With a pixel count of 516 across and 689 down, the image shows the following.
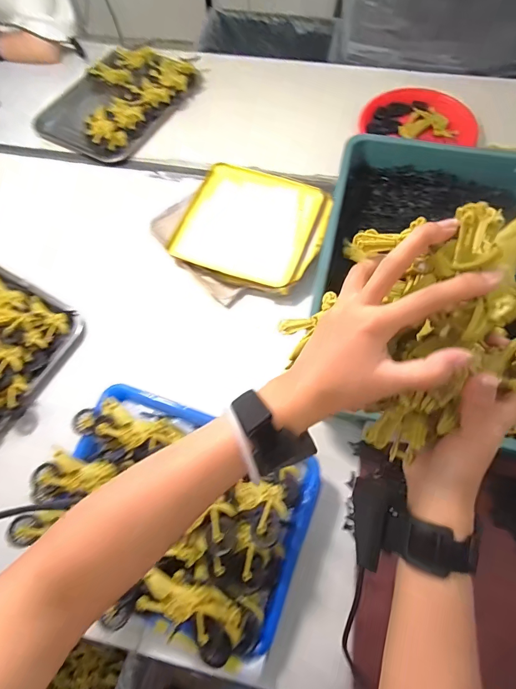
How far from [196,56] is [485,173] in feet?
2.264

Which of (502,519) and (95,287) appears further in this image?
(95,287)

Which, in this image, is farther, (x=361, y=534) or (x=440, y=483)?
(x=361, y=534)

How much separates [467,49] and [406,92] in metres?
0.212

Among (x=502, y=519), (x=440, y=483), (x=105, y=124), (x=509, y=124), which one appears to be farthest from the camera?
(x=509, y=124)

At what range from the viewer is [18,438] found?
574mm

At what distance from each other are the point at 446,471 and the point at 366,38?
0.990 meters

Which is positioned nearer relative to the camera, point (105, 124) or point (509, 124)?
point (105, 124)

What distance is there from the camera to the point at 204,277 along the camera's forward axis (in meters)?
0.670

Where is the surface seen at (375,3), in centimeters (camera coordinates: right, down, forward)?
(24.9, -72.5, 77.8)

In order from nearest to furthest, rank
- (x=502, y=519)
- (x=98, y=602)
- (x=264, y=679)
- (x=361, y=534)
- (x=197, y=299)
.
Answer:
1. (x=98, y=602)
2. (x=361, y=534)
3. (x=264, y=679)
4. (x=502, y=519)
5. (x=197, y=299)

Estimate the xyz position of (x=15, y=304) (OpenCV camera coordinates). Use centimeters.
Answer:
(-41.1, -6.7, 62.1)

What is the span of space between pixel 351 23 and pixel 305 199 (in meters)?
0.503

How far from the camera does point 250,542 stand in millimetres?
443

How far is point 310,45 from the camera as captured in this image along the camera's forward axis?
121.4cm

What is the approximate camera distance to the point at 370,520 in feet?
1.050

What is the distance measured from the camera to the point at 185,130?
0.932 m

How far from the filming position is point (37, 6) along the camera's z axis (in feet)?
2.729

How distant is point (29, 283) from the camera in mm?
683

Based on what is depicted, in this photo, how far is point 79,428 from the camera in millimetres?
519

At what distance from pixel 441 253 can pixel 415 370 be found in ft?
0.266

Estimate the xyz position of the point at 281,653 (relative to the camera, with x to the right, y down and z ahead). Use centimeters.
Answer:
(3.0, 38.9, 46.2)

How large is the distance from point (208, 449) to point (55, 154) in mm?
815
